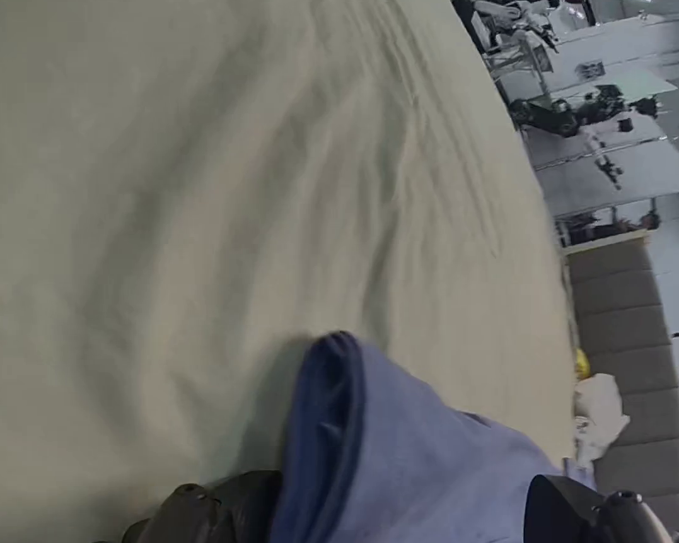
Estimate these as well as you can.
viewer distance to pixel x=599, y=165: 2.17 m
nearest to cam (pixel x=522, y=263|pixel x=575, y=79): pixel x=522, y=263
real distance pixel x=414, y=345 to pixel x=575, y=79: 6.17 m
pixel x=414, y=345 depth: 0.17 m
3D distance between pixel x=639, y=66 and pixel x=533, y=32: 2.73 m
